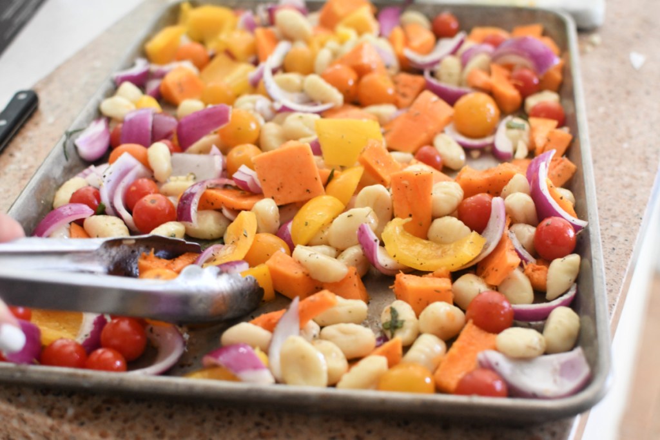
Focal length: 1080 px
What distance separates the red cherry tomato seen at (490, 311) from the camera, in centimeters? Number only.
59.3
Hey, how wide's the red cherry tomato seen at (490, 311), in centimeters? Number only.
2.6
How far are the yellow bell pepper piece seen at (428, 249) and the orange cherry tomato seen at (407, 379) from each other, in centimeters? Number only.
11.6
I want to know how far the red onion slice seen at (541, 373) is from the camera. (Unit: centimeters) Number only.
56.0
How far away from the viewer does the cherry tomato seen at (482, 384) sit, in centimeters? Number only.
54.8
